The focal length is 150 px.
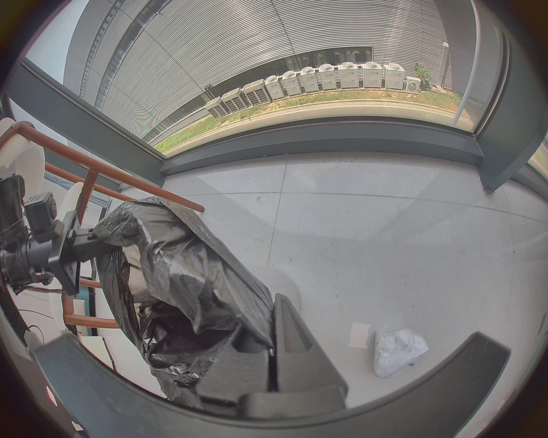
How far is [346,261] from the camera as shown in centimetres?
31.1

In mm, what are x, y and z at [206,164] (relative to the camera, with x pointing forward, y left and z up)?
(594, 293, 243)

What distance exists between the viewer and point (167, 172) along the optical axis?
0.718m

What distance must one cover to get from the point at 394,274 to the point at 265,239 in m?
0.329

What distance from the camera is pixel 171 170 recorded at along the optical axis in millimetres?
686

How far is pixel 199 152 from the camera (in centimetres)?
58.6

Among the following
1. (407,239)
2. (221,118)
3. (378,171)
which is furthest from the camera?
(221,118)

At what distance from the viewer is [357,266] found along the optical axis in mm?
298

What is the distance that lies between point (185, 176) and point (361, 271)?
81.2 cm

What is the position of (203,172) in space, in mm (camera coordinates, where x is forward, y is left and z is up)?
(614, 311, 213)

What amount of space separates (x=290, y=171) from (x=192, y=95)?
44.6 cm

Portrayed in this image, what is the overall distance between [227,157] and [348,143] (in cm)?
42.6

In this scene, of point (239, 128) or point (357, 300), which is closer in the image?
point (357, 300)

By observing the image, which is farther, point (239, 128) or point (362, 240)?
point (239, 128)

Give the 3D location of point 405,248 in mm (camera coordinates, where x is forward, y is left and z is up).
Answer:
(263, -299, -66)

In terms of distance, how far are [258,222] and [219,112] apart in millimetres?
423

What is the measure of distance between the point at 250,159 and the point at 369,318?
58.9 centimetres

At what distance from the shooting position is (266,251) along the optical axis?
39.4 centimetres

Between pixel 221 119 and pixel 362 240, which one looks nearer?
pixel 362 240

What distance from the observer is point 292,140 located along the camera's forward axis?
404 millimetres

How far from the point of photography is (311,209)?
37.9cm

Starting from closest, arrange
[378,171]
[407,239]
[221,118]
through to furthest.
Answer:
[407,239] → [378,171] → [221,118]

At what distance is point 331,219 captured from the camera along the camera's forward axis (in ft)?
1.153
